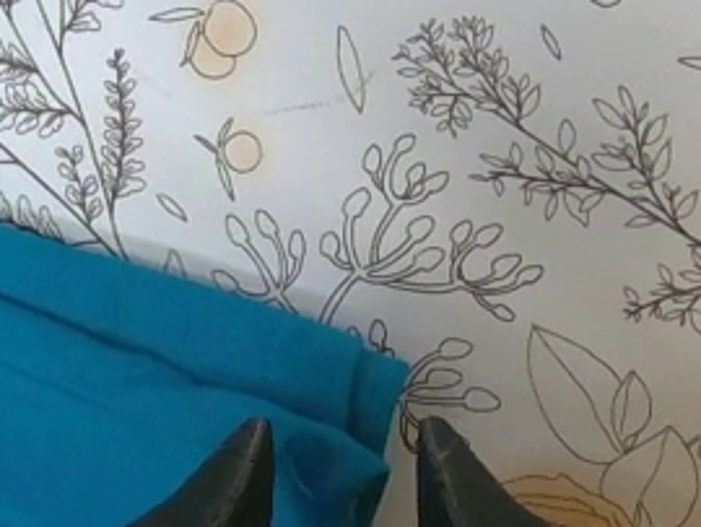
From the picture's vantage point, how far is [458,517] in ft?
0.333

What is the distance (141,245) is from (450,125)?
0.188 ft

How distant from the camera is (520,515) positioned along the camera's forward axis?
10.3 centimetres

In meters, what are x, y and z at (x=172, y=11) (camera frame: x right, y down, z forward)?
(-0.030, -0.042, 0.173)

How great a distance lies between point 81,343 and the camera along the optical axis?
0.578 ft

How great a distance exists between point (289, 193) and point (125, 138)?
0.100 feet

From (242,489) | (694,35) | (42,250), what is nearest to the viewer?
(242,489)

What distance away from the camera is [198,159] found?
0.175 m

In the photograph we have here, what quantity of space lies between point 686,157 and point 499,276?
0.113ft

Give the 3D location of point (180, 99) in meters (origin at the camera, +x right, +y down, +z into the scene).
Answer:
(-0.029, -0.028, 0.174)

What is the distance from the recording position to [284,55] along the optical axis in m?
0.170

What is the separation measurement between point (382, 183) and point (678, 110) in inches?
1.89

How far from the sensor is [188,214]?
0.579ft

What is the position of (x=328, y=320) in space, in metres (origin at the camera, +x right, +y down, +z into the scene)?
(-0.004, 0.010, 0.174)

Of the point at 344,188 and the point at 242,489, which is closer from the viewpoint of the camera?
the point at 242,489

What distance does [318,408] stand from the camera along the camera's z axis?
16.7cm

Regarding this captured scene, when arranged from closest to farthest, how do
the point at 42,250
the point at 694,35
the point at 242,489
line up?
the point at 242,489
the point at 694,35
the point at 42,250

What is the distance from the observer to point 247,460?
123 mm

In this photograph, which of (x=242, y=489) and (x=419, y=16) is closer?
(x=242, y=489)

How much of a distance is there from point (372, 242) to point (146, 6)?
55 millimetres

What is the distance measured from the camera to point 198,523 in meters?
0.101

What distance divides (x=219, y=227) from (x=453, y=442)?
0.064 metres

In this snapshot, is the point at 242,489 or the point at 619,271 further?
the point at 619,271
